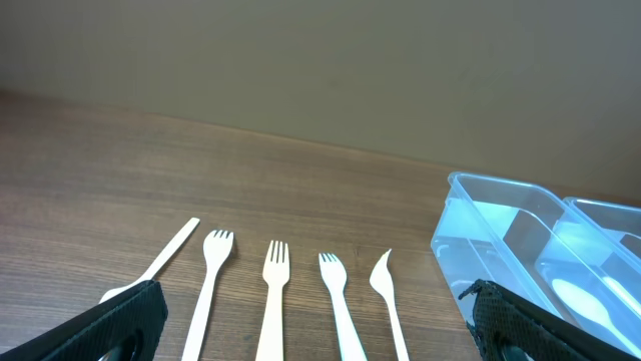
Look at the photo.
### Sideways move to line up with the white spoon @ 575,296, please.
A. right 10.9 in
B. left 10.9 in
A

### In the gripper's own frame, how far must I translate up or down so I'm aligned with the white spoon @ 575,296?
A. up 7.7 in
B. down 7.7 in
B

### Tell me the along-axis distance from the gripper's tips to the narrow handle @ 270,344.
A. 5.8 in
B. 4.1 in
B

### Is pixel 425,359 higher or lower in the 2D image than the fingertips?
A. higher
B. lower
B

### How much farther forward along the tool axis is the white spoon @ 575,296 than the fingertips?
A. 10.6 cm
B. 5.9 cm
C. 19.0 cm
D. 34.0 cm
C

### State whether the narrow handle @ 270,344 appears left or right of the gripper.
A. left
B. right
A

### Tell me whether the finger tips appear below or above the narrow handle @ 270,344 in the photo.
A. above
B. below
A

